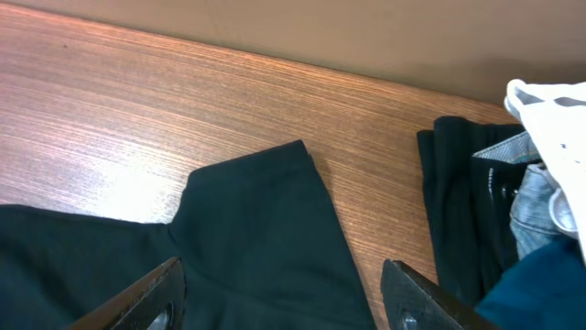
(1) The gripper should back off from the cloth @ (x=536, y=301); which way should it move sideways?
Solution: Left
(2) which direction should the gripper slide sideways so it gets farther from the black garment @ (x=253, y=234)?
Solution: Right
(3) which direction in depth does the cloth @ (x=536, y=301) travel to get to the black garment @ (x=253, y=234): farther from the camera or closer to it?
Solution: Farther
(4) In this photo, which way must the black garment @ (x=253, y=234) travel vertically to reach the cloth @ (x=536, y=301): up or down?
Solution: Down
